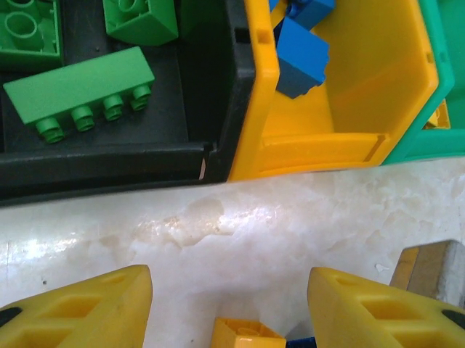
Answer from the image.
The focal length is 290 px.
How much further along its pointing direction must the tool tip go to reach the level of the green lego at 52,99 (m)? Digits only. 0.061
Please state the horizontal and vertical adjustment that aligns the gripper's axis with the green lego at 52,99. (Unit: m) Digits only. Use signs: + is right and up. (-0.081, 0.047)
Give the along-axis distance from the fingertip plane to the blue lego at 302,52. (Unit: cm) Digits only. 13.6
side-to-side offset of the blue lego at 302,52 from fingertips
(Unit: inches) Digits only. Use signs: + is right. 1.9
